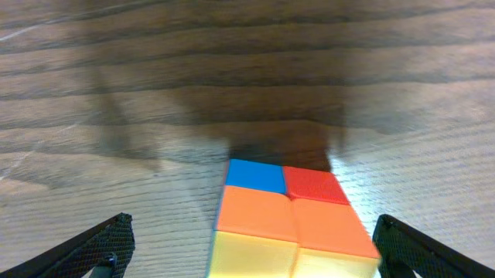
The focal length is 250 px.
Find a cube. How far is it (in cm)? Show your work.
Location: (248, 255)
Opposite edges: (212, 253), (292, 266)
Apparent size = √((292 - 212)² + (266 - 253)²) = 81 px
Real size ≈ 2.3 cm
Distance from the camera = focal length · real size / apparent size = 250 · 2.3 / 81 = 7.1 cm
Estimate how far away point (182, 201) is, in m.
0.13
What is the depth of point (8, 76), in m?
0.11
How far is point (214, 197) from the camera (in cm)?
12.4
